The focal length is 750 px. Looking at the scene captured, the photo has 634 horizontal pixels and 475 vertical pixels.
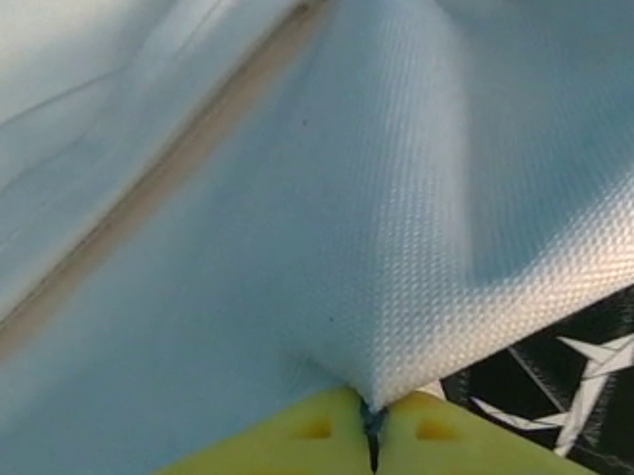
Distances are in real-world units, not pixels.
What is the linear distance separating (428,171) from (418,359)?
2.9 cm

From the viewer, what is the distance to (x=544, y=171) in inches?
3.98

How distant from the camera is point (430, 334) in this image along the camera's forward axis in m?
0.092

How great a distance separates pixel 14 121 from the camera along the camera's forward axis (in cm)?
30.4

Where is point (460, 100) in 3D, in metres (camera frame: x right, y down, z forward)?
(0.023, -0.022, 0.117)

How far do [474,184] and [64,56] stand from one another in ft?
0.808

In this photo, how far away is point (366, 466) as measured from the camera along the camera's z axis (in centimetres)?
7.3

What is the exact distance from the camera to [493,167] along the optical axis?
106mm

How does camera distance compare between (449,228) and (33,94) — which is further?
(33,94)

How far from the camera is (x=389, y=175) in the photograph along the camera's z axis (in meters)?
0.108

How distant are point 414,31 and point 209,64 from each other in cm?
14.5

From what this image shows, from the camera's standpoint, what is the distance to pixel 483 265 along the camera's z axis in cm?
9.5

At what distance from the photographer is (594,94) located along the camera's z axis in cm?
10.6

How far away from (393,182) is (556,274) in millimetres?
27

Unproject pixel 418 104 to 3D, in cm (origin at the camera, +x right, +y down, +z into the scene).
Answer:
(1.6, -2.1, 11.5)

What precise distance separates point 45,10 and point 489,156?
25.3 cm

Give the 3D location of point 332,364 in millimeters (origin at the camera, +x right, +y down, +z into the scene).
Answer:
(2, 17, 102)

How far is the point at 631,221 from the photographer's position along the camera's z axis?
91mm
